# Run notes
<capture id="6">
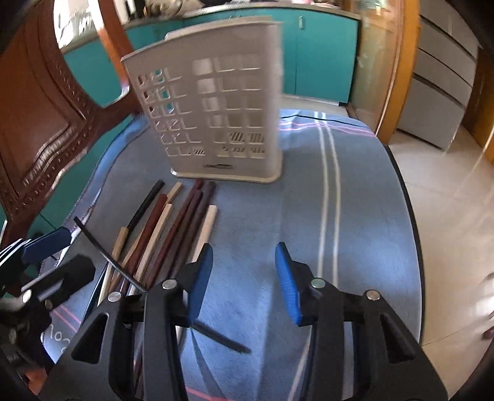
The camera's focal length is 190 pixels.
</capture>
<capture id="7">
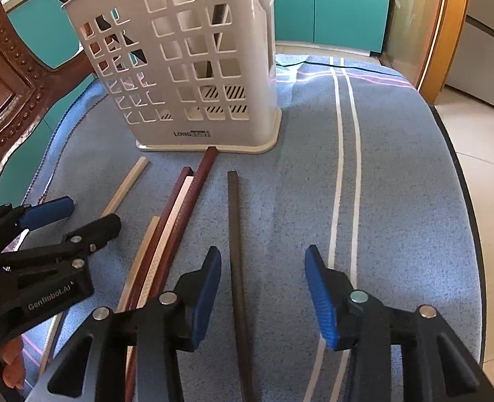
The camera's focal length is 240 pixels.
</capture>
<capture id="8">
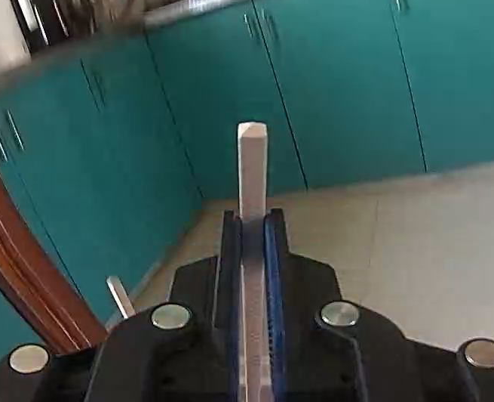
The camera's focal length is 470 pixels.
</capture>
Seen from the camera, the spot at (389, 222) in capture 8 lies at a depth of 133.6 cm.
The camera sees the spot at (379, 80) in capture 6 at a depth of 60.6 cm.
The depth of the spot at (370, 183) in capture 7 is 14.2 cm.
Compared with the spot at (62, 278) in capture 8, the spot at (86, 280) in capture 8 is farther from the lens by 79.2 cm.
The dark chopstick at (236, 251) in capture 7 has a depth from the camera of 13.6 cm.
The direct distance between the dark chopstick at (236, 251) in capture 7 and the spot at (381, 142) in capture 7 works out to 13.1 cm.
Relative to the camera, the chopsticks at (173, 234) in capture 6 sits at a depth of 17.0 cm.
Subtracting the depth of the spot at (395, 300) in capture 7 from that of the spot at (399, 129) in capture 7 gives 5.7 cm.
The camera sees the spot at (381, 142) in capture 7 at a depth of 15.6 cm.
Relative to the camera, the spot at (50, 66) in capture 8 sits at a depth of 109.2 cm.
